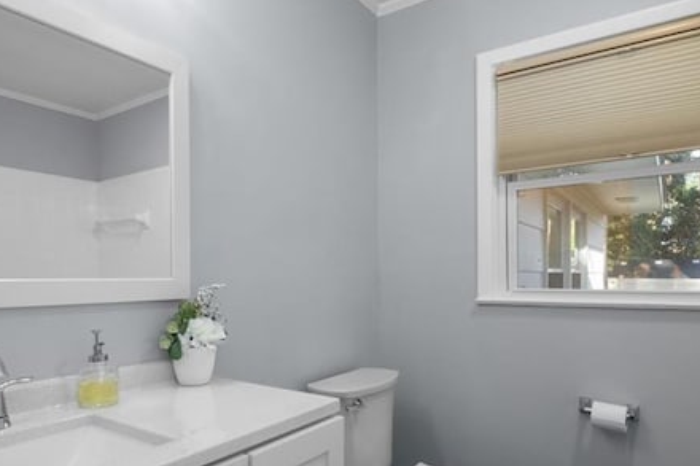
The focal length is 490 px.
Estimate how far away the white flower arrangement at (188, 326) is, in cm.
132.5
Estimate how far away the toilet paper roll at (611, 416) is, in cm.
170.3
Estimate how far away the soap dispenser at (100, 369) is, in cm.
112.9
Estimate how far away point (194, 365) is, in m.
1.325
